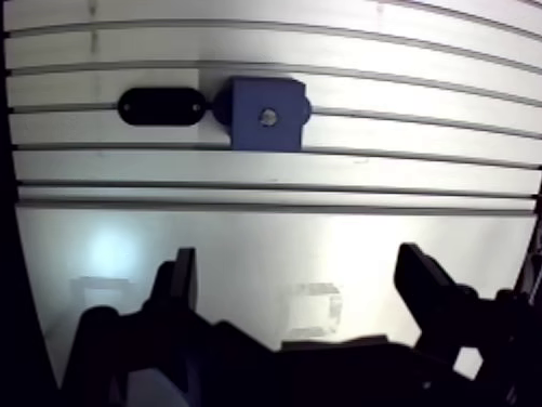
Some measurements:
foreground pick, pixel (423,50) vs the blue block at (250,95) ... the blue block at (250,95)
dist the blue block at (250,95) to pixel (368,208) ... 0.24 metres
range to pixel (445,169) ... 0.55 metres
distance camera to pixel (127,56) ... 0.45 metres
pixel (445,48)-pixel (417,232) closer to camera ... pixel (445,48)
